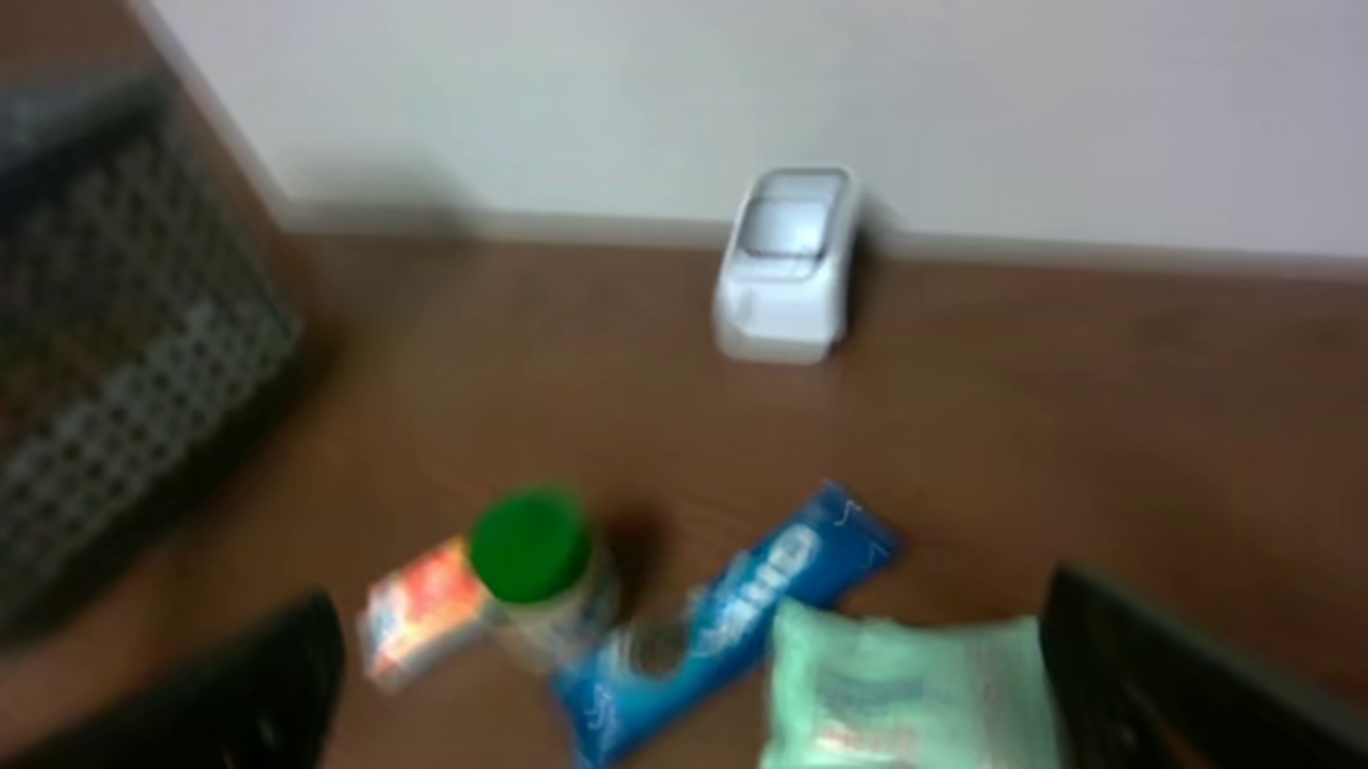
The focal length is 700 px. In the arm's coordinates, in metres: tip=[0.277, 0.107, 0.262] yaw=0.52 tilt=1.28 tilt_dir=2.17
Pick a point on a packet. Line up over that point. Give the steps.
Packet: at (663, 663)
Where the gripper would land: below the image
Offset right in the image ≈ -0.067 m
Offset up in the image ≈ 0.120 m
Image right, in the arm's axes = (cos(yaw), sin(yaw)) = (cos(0.52), sin(0.52)) = (0.868, 0.497)
Image up, in the arm's axes = (-sin(yaw), cos(yaw)) = (-0.497, 0.868)
Move = offset right × image right + offset up × image up = -0.067 × (0.868, 0.497) + 0.120 × (-0.497, 0.868) = (-0.118, 0.071) m
New position = tip + move = (0.277, 0.107) + (-0.118, 0.071) = (0.159, 0.178) m
Distance to move = √((-0.118)² + 0.071²) = 0.138 m
Lined up already (within 0.02 m)? 0.138 ≥ 0.02, so no
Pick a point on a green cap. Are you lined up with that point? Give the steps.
Green cap: at (529, 535)
Where the gripper would land: below the image
Offset right in the image ≈ -0.124 m
Offset up in the image ≈ 0.166 m
Image right, in the arm's axes = (cos(yaw), sin(yaw)) = (cos(0.52), sin(0.52)) = (0.868, 0.497)
Image up, in the arm's axes = (-sin(yaw), cos(yaw)) = (-0.497, 0.868)
Move = offset right × image right + offset up × image up = -0.124 × (0.868, 0.497) + 0.166 × (-0.497, 0.868) = (-0.190, 0.082) m
New position = tip + move = (0.277, 0.107) + (-0.190, 0.082) = (0.087, 0.189) m
Distance to move = √((-0.190)² + 0.082²) = 0.207 m
Lined up (within 0.02 m)? 0.207 ≥ 0.02, so no
